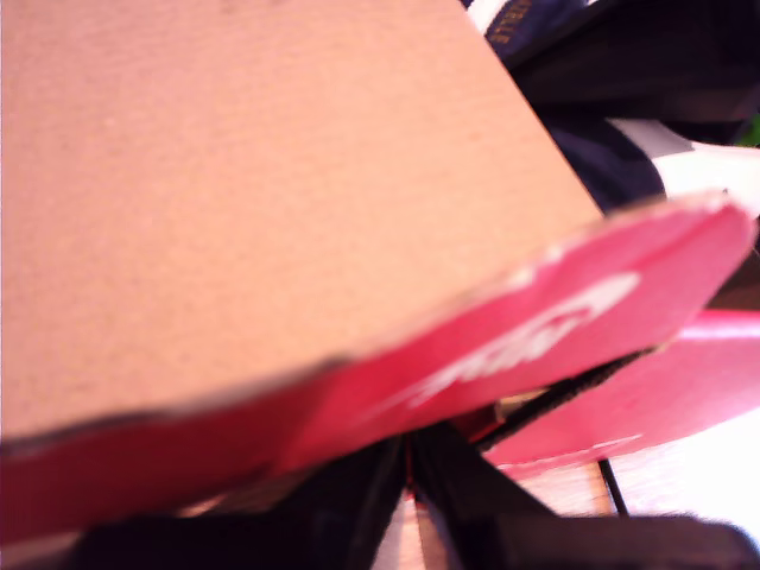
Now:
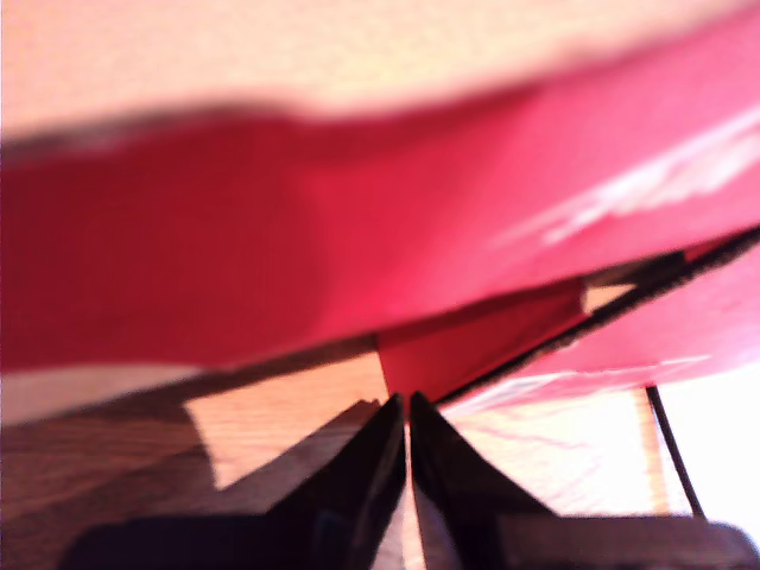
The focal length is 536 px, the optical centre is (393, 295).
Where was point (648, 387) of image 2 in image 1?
[600, 460]
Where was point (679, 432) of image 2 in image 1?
[633, 504]
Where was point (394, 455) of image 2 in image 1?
on the gripper
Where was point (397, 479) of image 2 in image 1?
on the gripper
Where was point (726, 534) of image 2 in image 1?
on the gripper
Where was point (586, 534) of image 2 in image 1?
on the gripper
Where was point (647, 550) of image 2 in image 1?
on the gripper
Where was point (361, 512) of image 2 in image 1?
on the gripper
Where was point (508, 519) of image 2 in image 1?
on the gripper
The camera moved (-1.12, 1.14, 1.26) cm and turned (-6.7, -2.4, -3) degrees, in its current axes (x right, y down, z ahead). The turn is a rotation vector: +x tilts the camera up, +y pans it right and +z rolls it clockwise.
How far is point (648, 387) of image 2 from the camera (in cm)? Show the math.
Match in image 1: (600, 460)
Lens distortion: small
With the camera's turn undone = (600, 460) rotated by (6.7, 2.4, 3) degrees = (612, 407)
Shift in x = 612 - 648 = -36 px
Pixels from centre = 612 - 393 = 219 px
Depth = (focal length · move right - pixels from centre · move ahead) / shift = (536 · (-1.12) - 219 · 1.26) / (-36) = (-600.32 - 275.94) / (-36) = -876.26 / (-36) = 24.3 cm
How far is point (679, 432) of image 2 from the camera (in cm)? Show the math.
Match in image 1: (633, 504)
Lens distortion: small
With the camera's turn undone = (633, 504) rotated by (6.7, 2.4, 3) degrees = (641, 450)
Shift in x = 641 - 679 = -38 px
Pixels from centre = 641 - 393 = 248 px
Depth = (focal length · move right - pixels from centre · move ahead) / shift = (536 · (-1.12) - 248 · 1.26) / (-38) = (-600.32 - 312.48) / (-38) = -912.8 / (-38) = 24.0 cm
